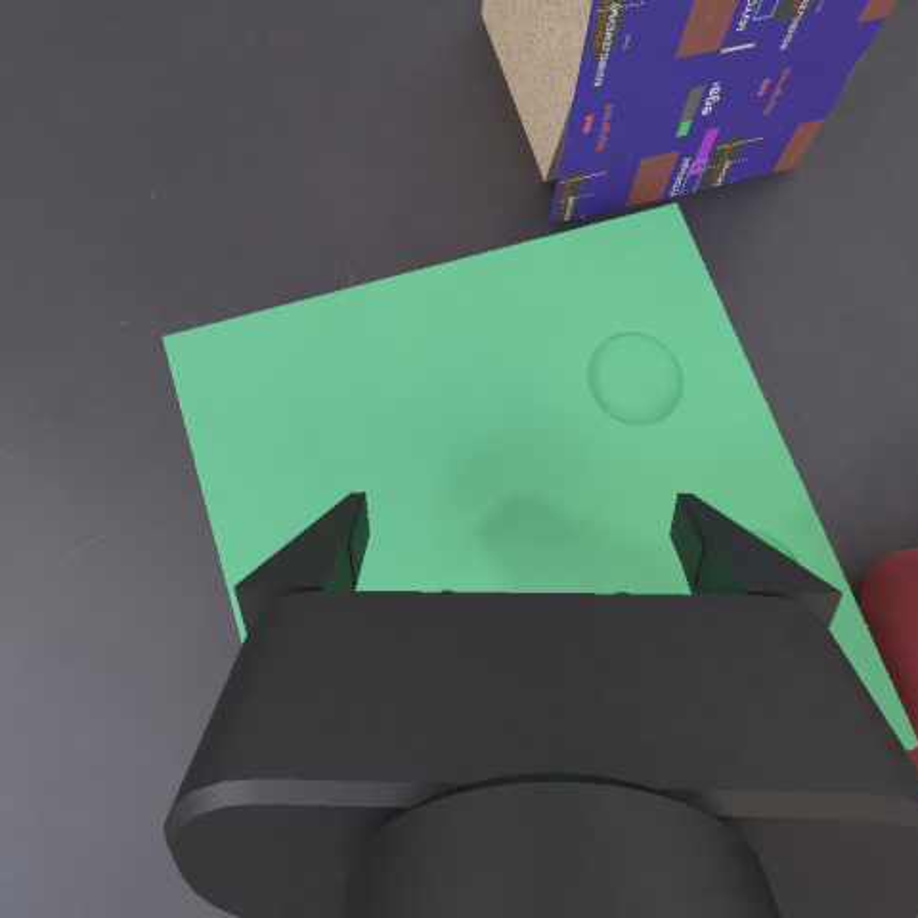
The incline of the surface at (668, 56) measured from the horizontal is 77°.
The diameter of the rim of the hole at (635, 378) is 0.036 m.
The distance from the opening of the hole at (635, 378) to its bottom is 0.003 m.
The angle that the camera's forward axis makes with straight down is 14°.
